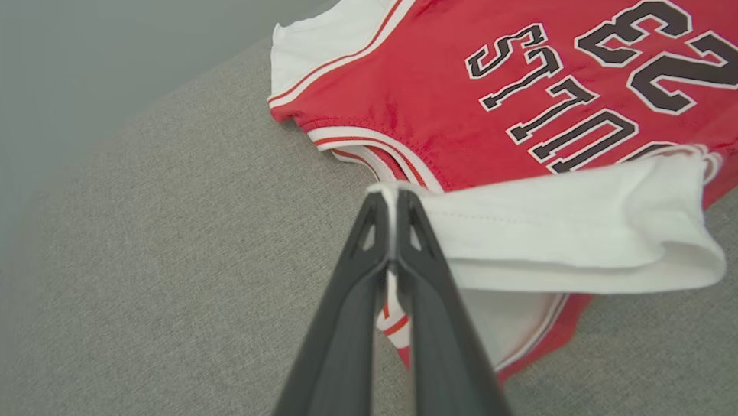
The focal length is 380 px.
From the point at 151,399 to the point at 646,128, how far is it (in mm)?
345

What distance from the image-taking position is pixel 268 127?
12.04 inches

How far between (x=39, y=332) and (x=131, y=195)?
0.121 m

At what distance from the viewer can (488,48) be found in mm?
273

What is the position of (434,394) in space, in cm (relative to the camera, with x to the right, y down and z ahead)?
(1.1, 3.0, 6.1)

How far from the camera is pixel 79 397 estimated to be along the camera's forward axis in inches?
9.91

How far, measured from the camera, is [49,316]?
29.2 cm

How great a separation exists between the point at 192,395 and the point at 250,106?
22.2cm

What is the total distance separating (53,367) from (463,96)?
0.350 meters

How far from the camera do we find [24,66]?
53.4 centimetres

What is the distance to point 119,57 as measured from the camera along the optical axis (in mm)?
587

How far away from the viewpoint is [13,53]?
0.516 meters

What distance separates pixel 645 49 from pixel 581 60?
4.3cm

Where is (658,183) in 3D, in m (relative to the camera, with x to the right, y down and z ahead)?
(0.101, -0.009, 0.125)

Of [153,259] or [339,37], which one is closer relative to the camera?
[153,259]

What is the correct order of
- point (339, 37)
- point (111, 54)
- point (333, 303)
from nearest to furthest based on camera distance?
point (333, 303), point (339, 37), point (111, 54)

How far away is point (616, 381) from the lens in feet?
0.600

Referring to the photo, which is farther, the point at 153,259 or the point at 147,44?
the point at 147,44

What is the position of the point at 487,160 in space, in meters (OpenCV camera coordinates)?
(0.076, -0.030, 0.236)

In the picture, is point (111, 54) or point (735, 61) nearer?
point (735, 61)

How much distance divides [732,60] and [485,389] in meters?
0.300

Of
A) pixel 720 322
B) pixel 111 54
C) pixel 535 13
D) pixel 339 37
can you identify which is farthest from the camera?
pixel 111 54

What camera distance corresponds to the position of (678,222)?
0.389 ft
